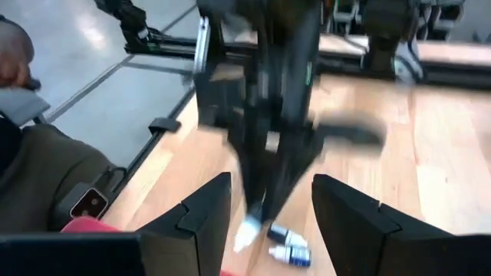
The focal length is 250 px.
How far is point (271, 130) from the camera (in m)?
0.210
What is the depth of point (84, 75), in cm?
220.1
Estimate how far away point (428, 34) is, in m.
1.756
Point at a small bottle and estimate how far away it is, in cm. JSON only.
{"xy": [292, 255], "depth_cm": 28.2}
